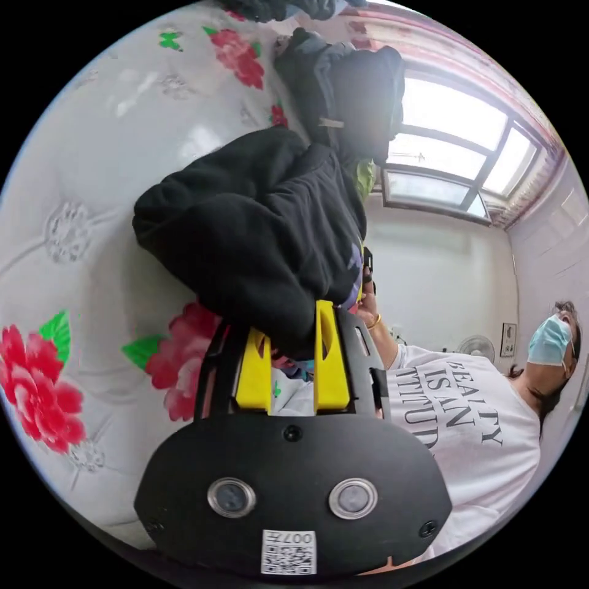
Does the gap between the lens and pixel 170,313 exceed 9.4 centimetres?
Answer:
yes
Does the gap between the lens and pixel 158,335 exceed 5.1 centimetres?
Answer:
yes
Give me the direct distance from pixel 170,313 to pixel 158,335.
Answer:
2.4 centimetres
